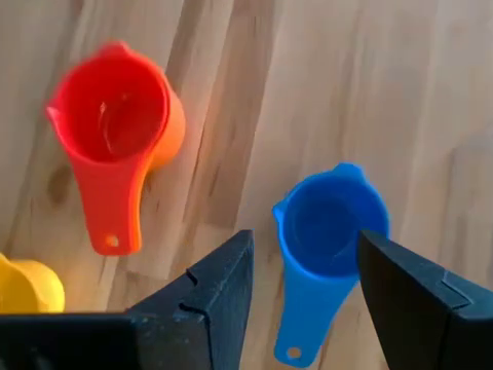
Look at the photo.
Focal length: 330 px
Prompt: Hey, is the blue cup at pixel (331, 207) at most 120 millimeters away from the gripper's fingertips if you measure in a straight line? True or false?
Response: false

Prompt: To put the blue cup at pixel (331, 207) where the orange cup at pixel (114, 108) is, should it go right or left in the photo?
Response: left

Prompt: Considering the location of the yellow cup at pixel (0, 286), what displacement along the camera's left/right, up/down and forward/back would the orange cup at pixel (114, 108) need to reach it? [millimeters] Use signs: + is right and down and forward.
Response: [-82, +137, -12]

